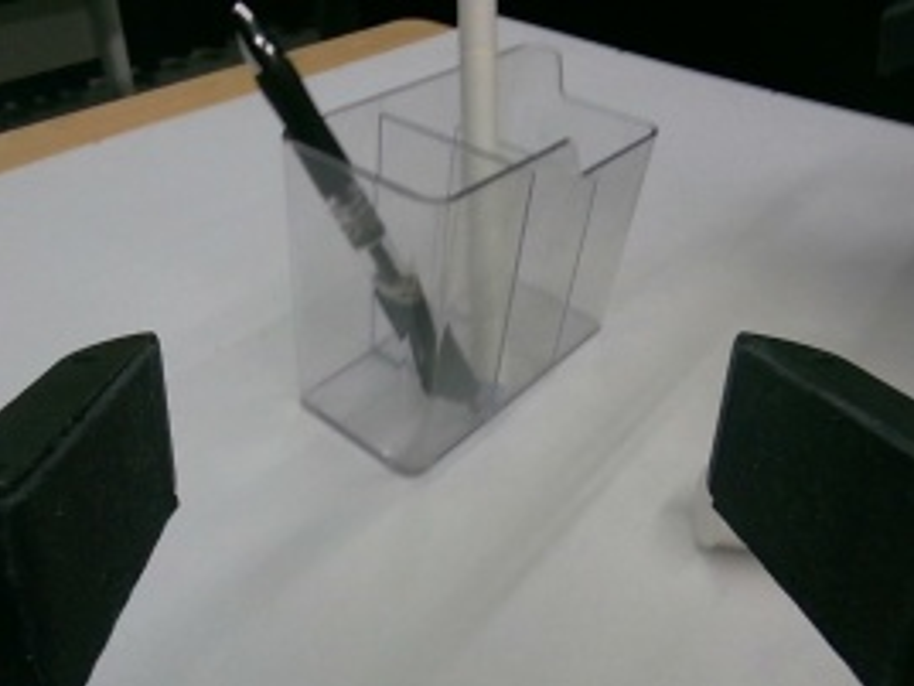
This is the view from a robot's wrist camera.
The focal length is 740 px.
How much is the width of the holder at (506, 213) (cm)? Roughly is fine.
~14 centimetres
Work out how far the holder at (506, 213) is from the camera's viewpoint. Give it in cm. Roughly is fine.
~21 centimetres
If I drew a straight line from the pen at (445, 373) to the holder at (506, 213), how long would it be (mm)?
~51 millimetres
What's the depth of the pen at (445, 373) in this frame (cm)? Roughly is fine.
~23 centimetres
